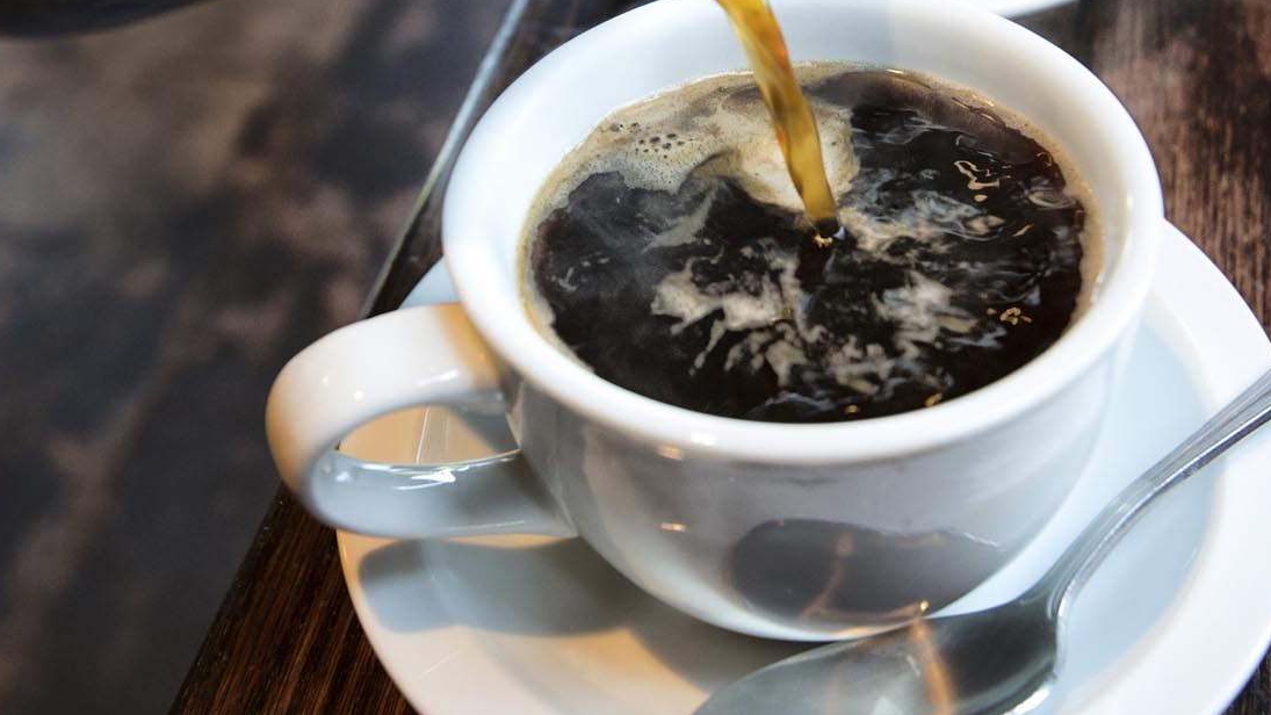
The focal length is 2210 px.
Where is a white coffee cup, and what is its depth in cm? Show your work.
Pixel: (697, 463)
Edges: (275, 443), (1152, 276)
Apparent size = sqrt((1152 - 275)^2 + (443 - 276)^2) = 893 px
Real size ≈ 12.4 cm
Depth = focal length * real size / apparent size = 2210 * 12.4 / 893 = 30.7 cm
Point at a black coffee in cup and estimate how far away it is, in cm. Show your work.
Pixel: (781, 296)
Edges: (521, 261), (1083, 242)
Apparent size = sqrt((1083 - 521)^2 + (261 - 242)^2) = 562 px
Real size ≈ 8.6 cm
Depth = focal length * real size / apparent size = 2210 * 8.6 / 562 = 33.8 cm
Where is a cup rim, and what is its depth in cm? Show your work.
Pixel: (788, 438)
Edges: (447, 253), (1154, 247)
Apparent size = sqrt((1154 - 447)^2 + (253 - 247)^2) = 707 px
Real size ≈ 9.7 cm
Depth = focal length * real size / apparent size = 2210 * 9.7 / 707 = 30.3 cm
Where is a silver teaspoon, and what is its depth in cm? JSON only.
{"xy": [1023, 635], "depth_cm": 31.2}
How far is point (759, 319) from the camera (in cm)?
32.9
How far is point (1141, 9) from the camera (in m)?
0.461
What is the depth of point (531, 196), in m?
0.346
